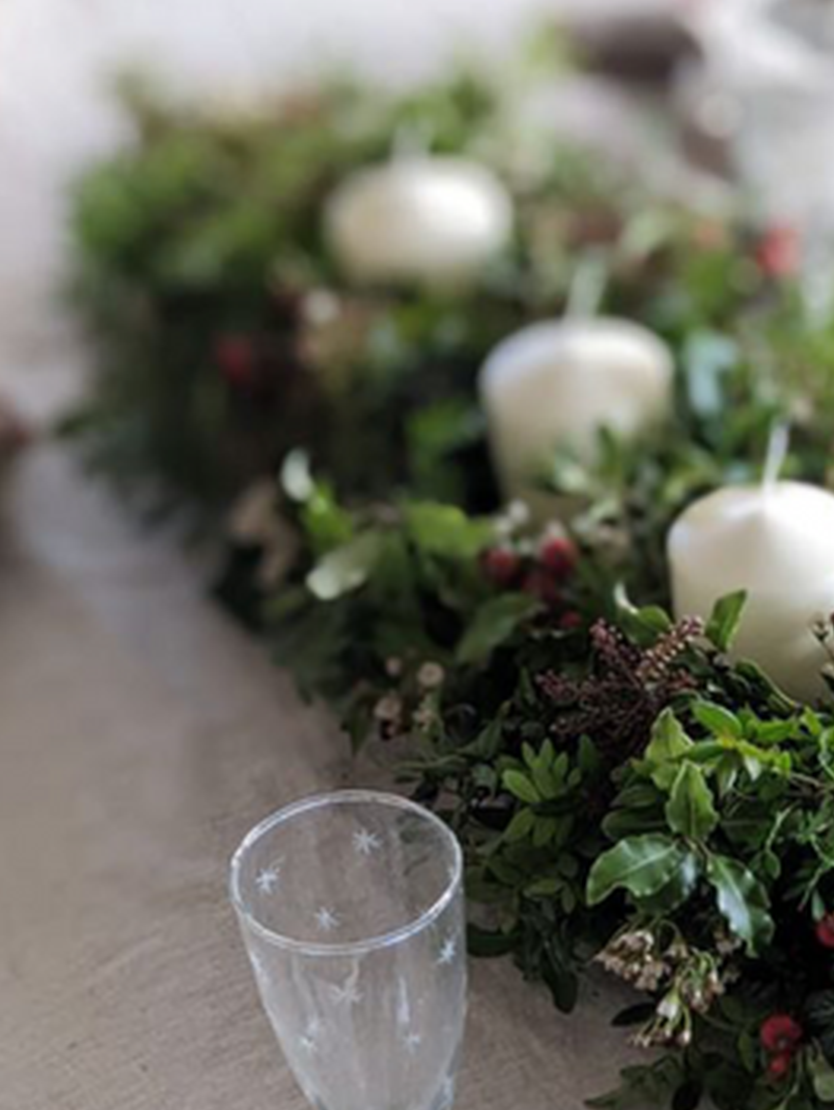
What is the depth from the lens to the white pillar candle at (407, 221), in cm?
99.8
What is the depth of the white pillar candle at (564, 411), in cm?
86.1
